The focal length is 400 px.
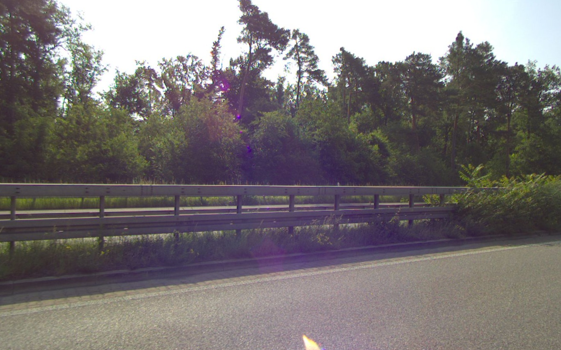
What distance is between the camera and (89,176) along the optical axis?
28.7 meters

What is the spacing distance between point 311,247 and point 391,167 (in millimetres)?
45108

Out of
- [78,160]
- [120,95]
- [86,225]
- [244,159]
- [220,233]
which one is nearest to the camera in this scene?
[86,225]

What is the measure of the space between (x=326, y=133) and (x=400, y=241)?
3302cm

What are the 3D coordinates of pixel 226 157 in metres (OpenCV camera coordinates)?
(-4.84, -1.49, 35.49)

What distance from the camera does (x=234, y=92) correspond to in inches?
1963

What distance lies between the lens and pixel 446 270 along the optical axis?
6878mm

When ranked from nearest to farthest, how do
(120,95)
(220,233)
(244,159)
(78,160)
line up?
1. (220,233)
2. (78,160)
3. (244,159)
4. (120,95)

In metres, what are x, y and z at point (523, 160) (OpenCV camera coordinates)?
(41.63, -2.42, 71.94)

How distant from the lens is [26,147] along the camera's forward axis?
29.4m

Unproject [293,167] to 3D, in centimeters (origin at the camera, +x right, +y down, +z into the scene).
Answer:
(114, -65, 3819)

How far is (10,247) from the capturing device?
5.88 metres

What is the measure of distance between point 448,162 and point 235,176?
4150cm

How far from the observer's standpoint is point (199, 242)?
684cm

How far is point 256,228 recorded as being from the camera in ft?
25.5

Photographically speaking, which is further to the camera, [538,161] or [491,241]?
[538,161]

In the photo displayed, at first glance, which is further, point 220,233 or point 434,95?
point 434,95

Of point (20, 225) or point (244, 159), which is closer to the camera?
point (20, 225)

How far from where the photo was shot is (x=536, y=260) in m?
8.06

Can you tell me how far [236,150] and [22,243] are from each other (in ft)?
99.5

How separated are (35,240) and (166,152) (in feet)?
88.0

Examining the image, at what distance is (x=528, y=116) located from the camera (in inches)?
2556

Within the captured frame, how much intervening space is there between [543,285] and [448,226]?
454 centimetres
